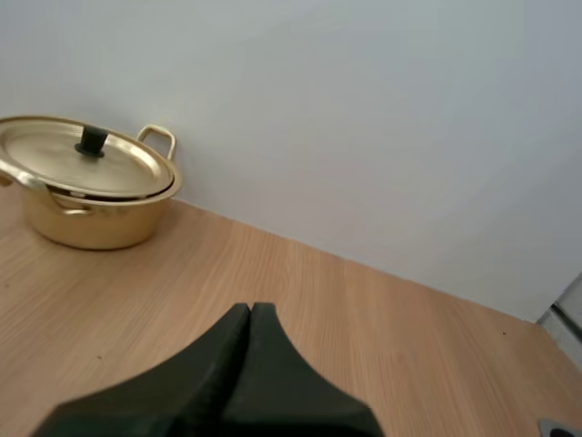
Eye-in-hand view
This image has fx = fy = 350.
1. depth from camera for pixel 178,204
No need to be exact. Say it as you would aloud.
Nineteen inches.
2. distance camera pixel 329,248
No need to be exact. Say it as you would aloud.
Twenty inches.
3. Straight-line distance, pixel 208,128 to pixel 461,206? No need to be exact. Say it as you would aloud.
Fourteen inches.
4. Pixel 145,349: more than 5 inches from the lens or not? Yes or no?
Yes.
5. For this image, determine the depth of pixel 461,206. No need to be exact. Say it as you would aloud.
Eighteen inches.
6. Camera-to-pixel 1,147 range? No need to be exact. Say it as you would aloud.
Twelve inches.
